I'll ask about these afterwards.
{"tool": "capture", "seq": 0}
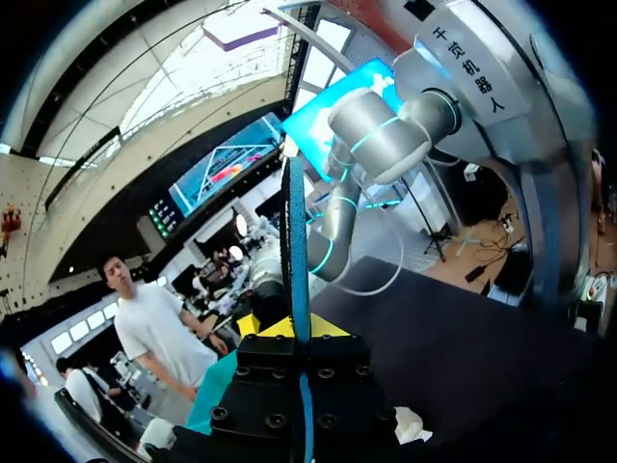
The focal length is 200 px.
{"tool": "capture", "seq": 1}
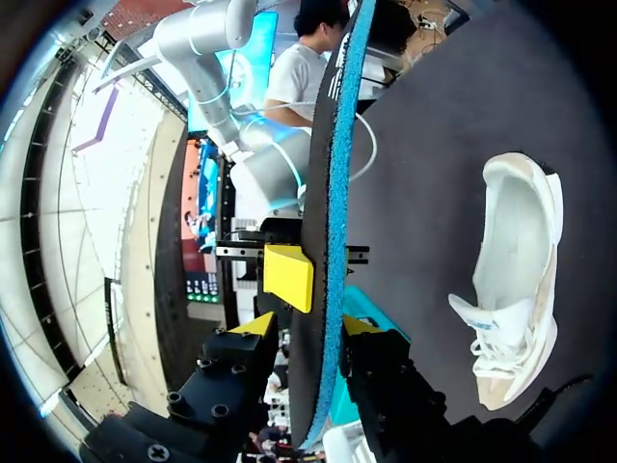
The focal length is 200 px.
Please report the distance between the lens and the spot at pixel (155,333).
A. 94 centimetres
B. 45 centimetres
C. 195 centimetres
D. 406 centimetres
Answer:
D
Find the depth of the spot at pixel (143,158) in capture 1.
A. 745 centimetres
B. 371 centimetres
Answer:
B
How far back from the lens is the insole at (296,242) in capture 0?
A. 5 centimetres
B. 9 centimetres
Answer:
B
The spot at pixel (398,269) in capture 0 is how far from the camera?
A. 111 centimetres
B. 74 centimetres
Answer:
B
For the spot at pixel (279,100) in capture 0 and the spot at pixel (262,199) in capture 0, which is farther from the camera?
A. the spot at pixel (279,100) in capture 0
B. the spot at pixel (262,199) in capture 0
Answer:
B
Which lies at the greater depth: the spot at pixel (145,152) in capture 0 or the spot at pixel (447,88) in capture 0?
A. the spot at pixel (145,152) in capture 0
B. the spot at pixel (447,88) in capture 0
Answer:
A
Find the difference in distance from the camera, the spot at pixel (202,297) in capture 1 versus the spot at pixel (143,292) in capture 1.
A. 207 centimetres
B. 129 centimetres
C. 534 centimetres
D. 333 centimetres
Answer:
A
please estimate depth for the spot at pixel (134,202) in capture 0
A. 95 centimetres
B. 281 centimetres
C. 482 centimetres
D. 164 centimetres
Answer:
C
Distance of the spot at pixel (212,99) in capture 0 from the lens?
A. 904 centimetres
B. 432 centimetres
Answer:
B
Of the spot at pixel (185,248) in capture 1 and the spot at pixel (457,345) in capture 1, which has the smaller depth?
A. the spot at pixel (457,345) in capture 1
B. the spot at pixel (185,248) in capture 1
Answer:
A
